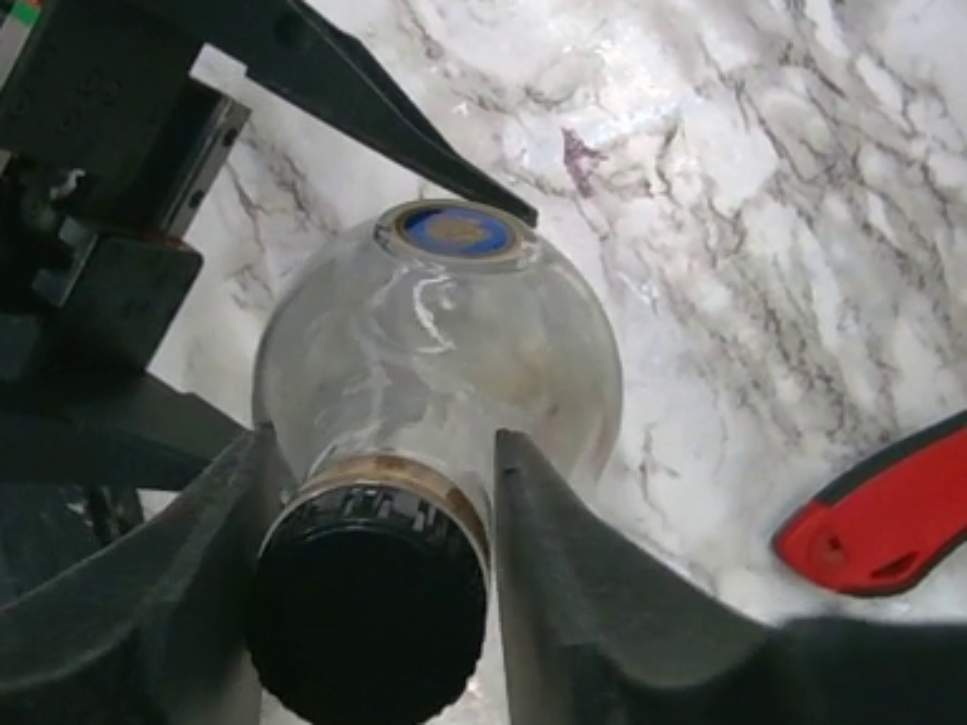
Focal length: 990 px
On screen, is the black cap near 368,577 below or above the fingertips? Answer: below
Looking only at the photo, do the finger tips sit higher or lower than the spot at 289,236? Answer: lower
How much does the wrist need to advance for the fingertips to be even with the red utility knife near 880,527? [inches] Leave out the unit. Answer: 2.8
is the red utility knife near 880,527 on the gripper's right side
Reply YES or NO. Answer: YES
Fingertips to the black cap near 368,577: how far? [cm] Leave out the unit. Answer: 3.7
